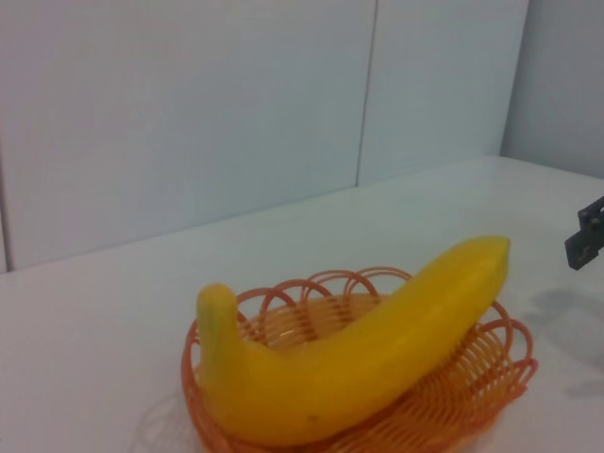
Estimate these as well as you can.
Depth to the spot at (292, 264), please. 18.0 inches.
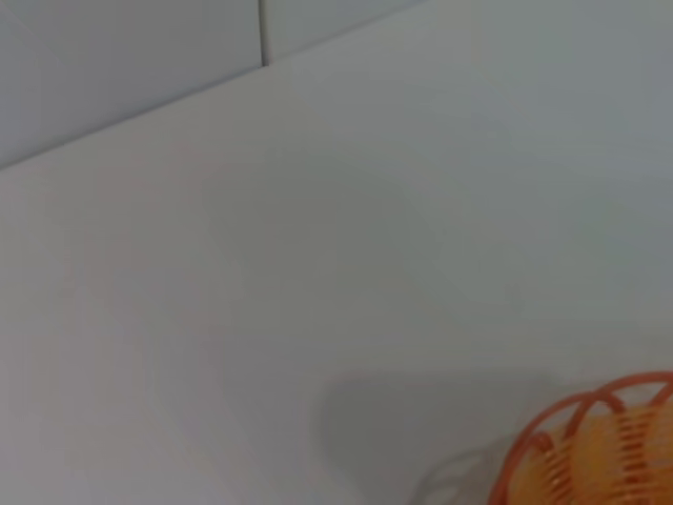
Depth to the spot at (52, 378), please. 10.6 inches.
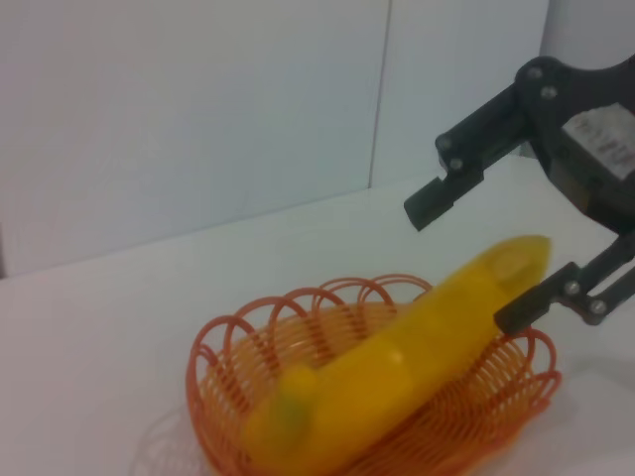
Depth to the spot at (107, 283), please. 16.3 inches.
